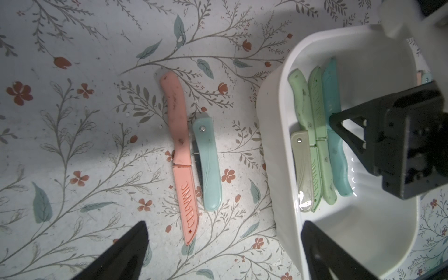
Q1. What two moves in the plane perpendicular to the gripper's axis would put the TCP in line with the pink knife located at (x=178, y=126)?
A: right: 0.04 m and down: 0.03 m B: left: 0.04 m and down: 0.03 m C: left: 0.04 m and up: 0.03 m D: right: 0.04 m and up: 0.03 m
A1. C

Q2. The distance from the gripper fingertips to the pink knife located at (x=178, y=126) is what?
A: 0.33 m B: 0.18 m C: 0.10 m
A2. C

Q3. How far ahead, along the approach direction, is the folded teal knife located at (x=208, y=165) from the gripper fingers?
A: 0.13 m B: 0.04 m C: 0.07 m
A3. C

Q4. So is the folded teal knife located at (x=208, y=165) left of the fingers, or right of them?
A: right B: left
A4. B

